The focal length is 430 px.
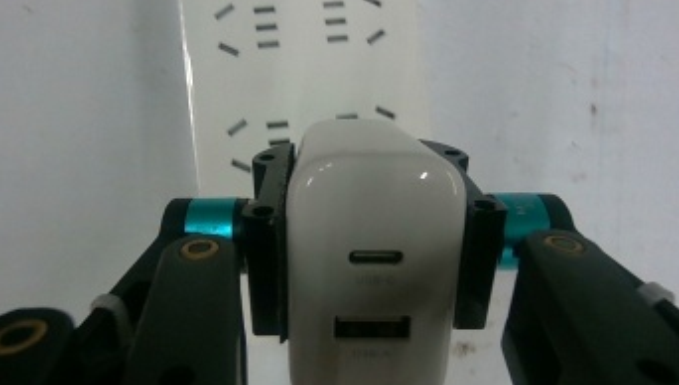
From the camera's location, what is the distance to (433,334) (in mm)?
90

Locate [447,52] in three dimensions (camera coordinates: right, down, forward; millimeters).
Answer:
(48, -62, 196)

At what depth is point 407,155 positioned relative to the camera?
0.271 feet

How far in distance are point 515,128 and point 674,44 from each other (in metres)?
0.09

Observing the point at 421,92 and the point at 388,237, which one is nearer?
the point at 388,237

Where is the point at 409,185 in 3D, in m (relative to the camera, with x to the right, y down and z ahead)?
(0.013, -0.001, 0.082)

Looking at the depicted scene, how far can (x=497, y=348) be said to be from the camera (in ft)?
0.64

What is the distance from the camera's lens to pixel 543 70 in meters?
0.20

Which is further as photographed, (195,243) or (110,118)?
(110,118)

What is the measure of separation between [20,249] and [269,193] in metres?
0.14

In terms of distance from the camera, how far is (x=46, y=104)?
6.84 inches

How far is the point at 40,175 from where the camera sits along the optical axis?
172 mm

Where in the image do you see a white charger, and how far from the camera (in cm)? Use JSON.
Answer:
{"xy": [372, 272], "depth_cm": 8.5}

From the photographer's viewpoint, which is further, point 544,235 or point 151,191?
point 151,191

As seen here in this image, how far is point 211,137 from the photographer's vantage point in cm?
15.3

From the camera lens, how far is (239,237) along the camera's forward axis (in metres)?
0.09

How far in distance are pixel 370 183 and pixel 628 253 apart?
0.587 feet

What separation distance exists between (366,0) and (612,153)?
0.441 feet
